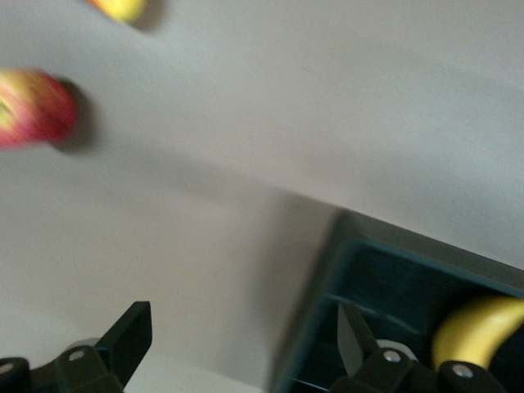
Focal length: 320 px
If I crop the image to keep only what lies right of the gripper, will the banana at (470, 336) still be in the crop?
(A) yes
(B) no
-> A
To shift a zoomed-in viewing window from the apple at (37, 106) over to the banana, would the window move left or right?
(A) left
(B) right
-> B
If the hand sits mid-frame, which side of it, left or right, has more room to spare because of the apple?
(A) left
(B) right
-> B
